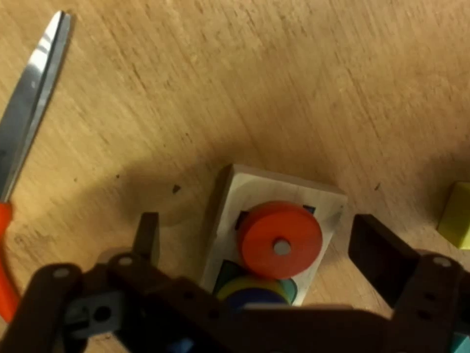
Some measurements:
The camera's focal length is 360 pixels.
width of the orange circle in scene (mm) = 36
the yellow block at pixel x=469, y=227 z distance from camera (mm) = 161
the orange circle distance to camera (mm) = 153
